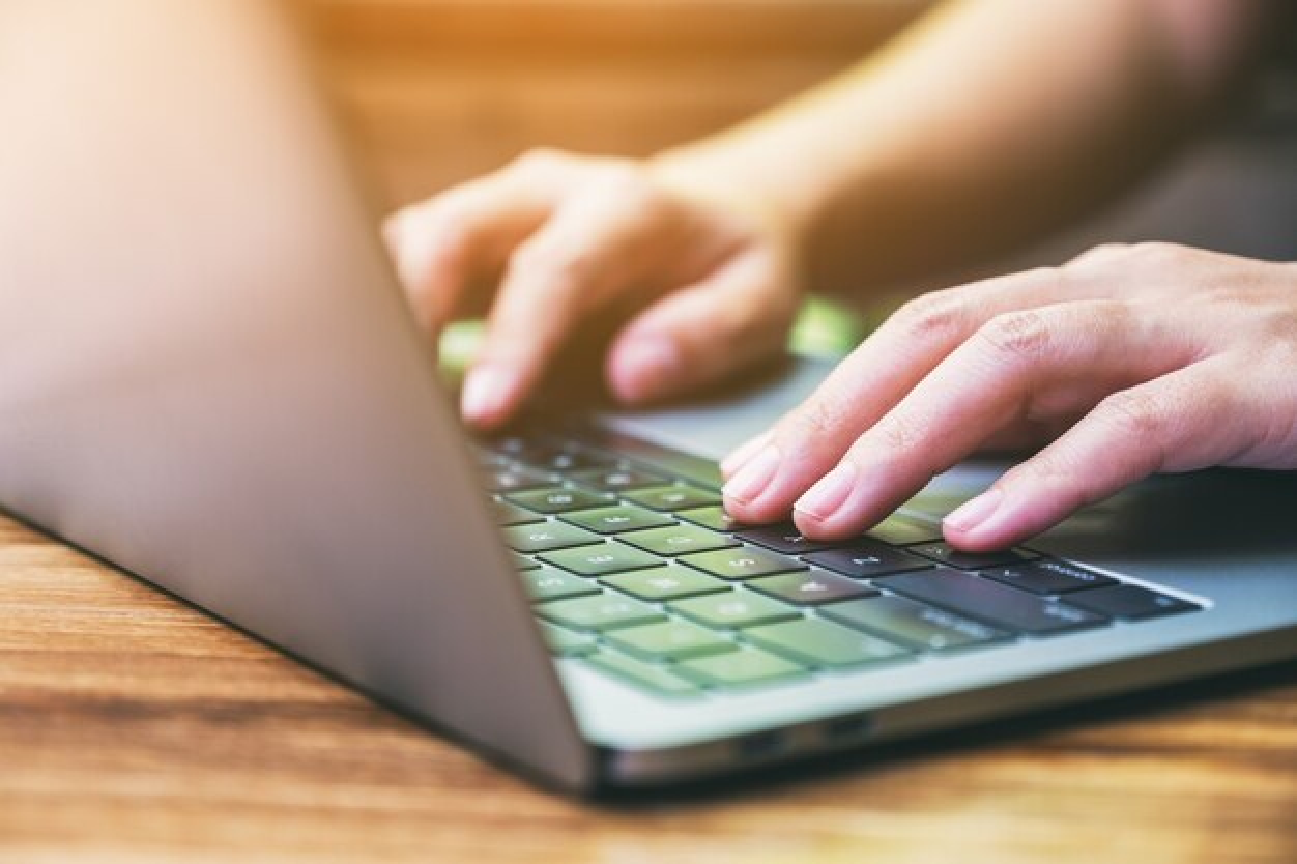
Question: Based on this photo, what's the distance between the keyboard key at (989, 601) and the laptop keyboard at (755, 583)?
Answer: ~0.042 m

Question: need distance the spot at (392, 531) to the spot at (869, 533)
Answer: Around 0.136 m, point to point.

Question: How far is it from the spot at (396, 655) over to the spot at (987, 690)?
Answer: About 0.096 m apart.

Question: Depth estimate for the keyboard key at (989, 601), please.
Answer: Close to 0.454 m.

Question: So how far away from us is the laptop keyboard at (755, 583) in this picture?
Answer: Its depth is about 0.461 m.

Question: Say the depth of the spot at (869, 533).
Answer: Maybe 0.505 m.

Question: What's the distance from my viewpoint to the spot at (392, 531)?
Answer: Close to 0.399 m.

